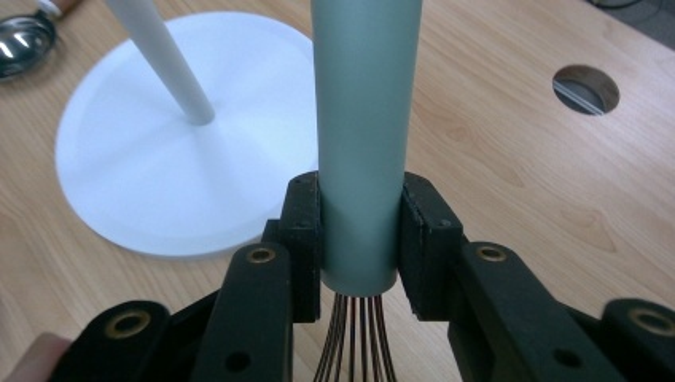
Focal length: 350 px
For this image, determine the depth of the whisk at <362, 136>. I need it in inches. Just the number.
3
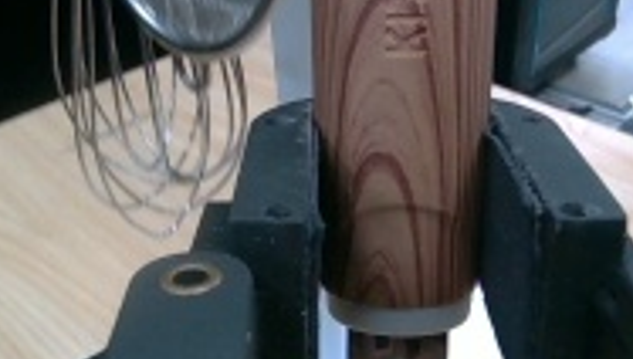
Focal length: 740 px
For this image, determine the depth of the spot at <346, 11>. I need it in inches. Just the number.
4
